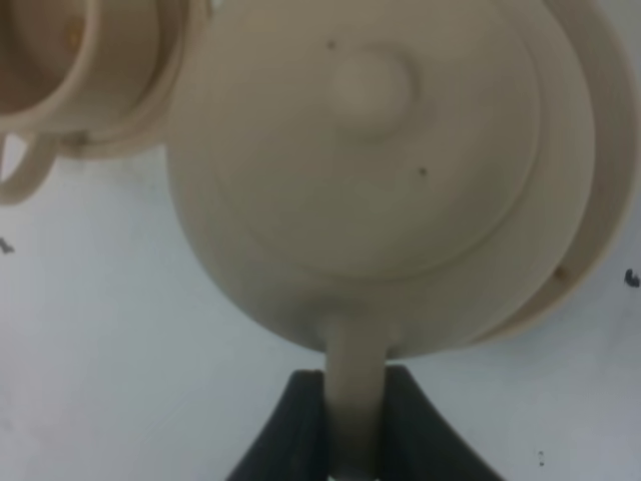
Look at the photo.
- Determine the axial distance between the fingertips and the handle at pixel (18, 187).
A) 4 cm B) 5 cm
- B) 5 cm
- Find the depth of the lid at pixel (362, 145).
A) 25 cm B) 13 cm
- B) 13 cm
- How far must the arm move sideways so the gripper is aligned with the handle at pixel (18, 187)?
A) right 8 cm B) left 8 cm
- B) left 8 cm
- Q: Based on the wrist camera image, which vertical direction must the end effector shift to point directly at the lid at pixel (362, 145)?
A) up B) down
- A) up
